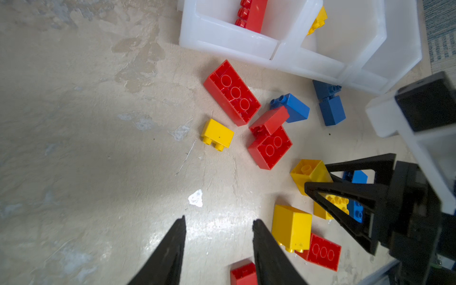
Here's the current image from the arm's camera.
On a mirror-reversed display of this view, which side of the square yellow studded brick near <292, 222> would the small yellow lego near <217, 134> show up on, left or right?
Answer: Right
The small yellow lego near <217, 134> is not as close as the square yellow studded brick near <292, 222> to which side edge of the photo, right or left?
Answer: Right
